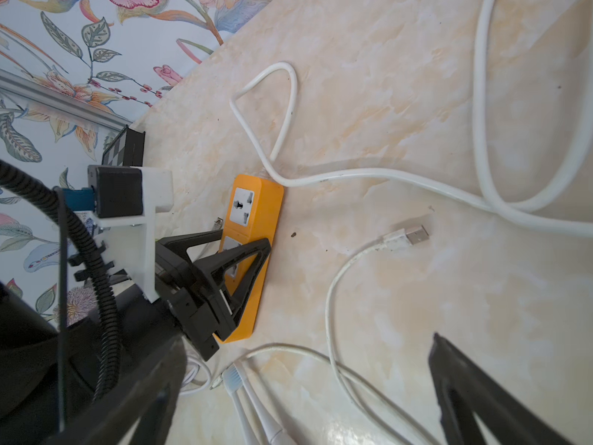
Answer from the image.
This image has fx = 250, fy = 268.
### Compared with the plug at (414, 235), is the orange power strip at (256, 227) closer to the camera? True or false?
false

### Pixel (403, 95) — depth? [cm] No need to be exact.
20

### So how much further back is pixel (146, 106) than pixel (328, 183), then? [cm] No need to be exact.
41

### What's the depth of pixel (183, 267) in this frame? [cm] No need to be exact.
20

